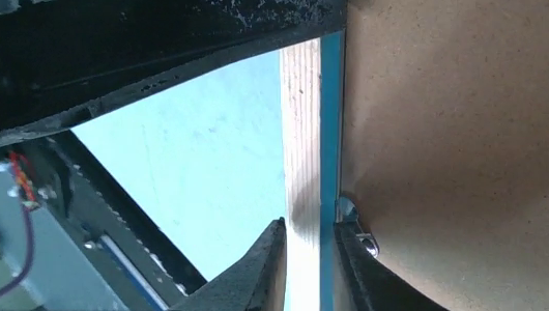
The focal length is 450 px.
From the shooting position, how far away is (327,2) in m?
0.11

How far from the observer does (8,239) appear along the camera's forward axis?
2.300ft

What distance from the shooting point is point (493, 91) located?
0.11 m

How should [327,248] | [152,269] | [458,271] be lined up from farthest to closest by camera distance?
[152,269] > [327,248] > [458,271]

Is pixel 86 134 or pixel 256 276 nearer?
pixel 256 276

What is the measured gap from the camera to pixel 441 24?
0.11 meters

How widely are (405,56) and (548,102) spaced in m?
0.04

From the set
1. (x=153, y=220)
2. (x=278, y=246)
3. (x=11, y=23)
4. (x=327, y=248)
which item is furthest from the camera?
(x=153, y=220)

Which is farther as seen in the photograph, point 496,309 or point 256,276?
point 496,309

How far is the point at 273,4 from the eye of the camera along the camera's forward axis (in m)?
0.10

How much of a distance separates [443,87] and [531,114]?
2.3 centimetres

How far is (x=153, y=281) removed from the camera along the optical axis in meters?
0.34

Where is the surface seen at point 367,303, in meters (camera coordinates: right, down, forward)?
(0.017, 0.027, 0.078)

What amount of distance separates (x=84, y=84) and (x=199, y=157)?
120mm

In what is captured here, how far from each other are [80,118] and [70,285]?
50.1cm

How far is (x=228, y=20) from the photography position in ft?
0.34

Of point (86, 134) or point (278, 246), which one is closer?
point (278, 246)

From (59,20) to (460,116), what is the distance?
0.317 ft

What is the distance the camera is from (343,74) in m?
0.13

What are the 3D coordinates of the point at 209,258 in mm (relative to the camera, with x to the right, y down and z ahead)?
(-37, 60, 260)

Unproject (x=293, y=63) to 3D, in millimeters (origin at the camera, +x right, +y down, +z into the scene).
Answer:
(6, -27, 134)

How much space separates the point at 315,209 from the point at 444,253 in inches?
1.75

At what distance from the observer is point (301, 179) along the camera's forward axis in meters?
0.15
